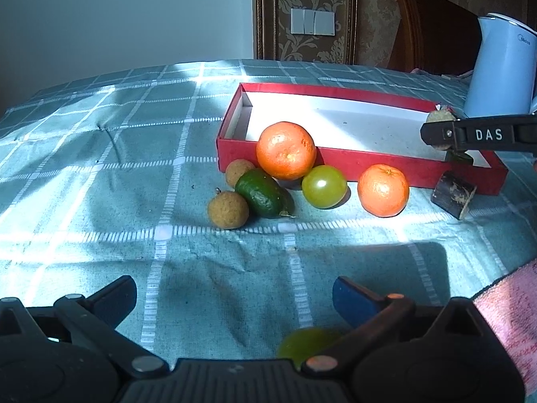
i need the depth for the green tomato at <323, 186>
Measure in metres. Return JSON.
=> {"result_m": 0.216}
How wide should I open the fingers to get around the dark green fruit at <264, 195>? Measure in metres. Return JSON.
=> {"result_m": 0.027}
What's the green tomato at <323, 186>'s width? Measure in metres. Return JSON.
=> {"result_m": 0.032}
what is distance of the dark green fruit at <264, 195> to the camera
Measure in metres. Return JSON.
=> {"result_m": 0.210}
